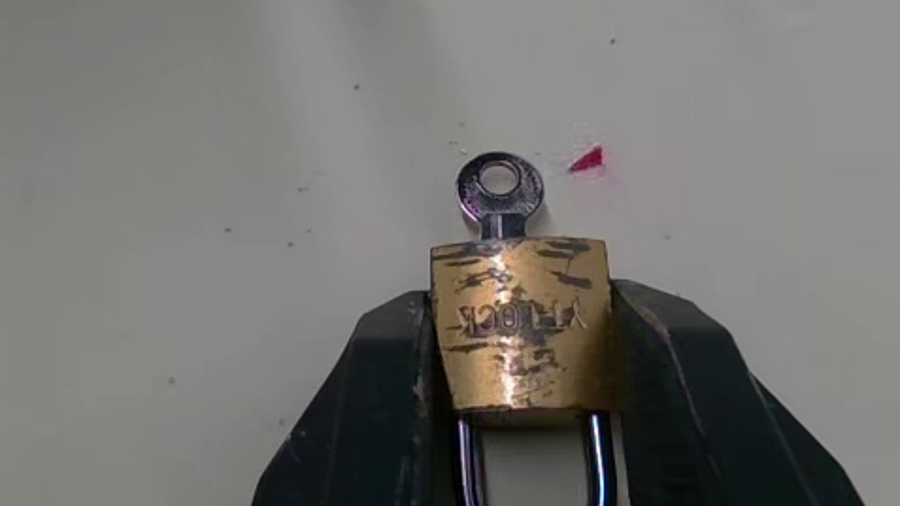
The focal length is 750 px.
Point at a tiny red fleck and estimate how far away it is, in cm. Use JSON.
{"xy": [593, 159], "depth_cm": 11.6}
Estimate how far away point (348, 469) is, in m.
0.066
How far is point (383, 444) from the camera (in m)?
0.068
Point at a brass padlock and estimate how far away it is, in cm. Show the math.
Pixel: (521, 304)
Edges: (443, 365), (607, 361)
Size in pixels = sqrt((607 - 443)**2 + (365 - 361)**2) = 164 px
Physical size ~ 2.0 cm
Distance = focal length * physical size / size in pixels = 750 * 2.0 / 164 = 9.1 cm
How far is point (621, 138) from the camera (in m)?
0.118
